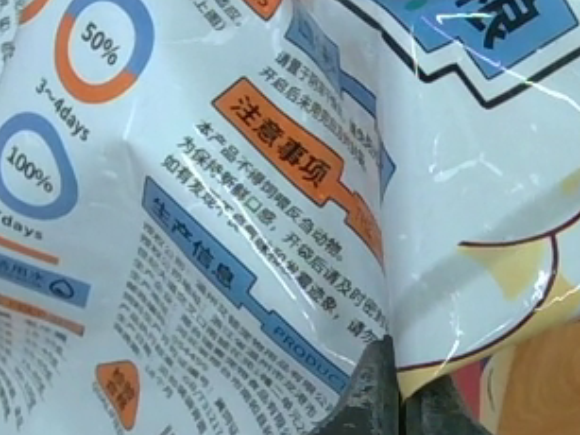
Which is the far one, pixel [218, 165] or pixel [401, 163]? pixel [218, 165]
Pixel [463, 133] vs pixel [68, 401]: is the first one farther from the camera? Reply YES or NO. NO
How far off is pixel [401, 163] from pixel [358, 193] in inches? 0.9 in
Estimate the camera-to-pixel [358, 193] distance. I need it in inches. 5.8 in
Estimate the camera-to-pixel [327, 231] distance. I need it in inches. 5.9 in
